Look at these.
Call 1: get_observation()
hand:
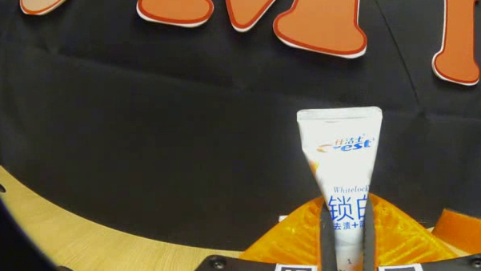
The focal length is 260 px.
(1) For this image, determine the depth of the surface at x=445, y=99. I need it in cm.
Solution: 38
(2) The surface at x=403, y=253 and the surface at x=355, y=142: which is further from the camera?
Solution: surface at x=355, y=142
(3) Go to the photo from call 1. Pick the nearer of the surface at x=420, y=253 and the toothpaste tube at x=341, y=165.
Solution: surface at x=420, y=253
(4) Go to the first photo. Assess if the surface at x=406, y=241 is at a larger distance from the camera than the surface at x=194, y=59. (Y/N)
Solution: N
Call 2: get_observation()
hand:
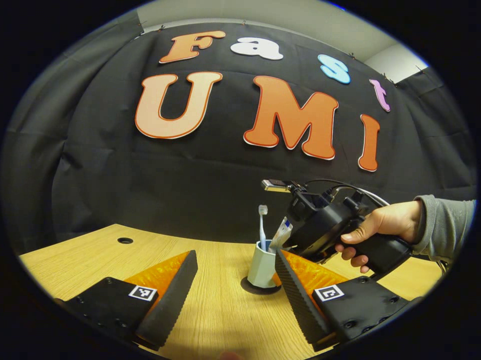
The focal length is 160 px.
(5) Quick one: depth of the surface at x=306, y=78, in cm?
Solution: 51
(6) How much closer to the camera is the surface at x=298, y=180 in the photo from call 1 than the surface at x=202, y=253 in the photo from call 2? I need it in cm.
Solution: 8
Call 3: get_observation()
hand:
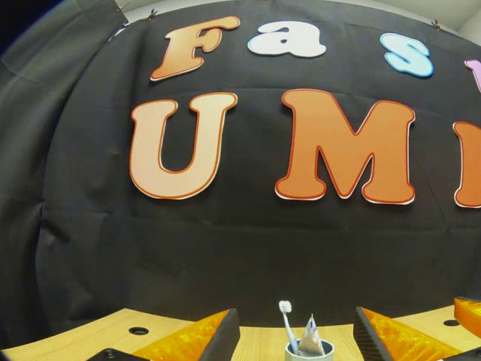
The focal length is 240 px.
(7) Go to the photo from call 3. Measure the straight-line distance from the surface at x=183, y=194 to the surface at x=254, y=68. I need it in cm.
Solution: 45
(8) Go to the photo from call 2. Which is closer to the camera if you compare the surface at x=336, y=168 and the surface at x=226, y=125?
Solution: surface at x=226, y=125
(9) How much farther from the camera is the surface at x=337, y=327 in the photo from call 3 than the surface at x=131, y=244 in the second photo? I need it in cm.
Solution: 10
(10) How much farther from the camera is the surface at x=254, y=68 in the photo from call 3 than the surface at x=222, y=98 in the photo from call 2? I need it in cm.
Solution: 13
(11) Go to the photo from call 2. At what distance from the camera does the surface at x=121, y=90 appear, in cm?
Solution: 44
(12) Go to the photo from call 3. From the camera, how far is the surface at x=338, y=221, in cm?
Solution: 53
